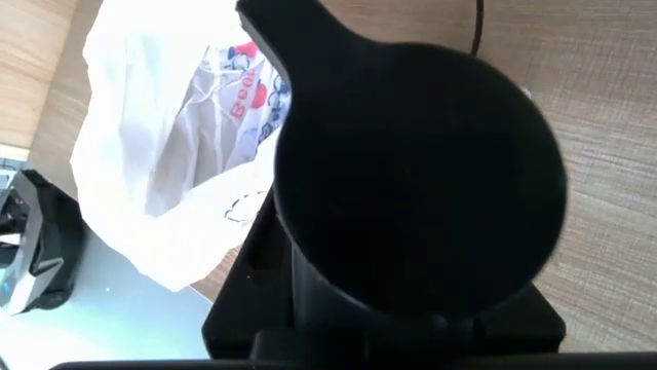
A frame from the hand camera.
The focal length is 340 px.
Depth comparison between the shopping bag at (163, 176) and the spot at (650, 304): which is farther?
the shopping bag at (163, 176)

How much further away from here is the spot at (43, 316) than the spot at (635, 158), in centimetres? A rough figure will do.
147 centimeters

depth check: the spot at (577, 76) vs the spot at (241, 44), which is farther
the spot at (241, 44)

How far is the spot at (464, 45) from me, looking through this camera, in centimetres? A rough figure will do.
25 centimeters

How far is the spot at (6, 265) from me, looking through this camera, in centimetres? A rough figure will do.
148 centimeters

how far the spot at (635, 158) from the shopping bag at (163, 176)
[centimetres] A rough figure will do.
41 centimeters

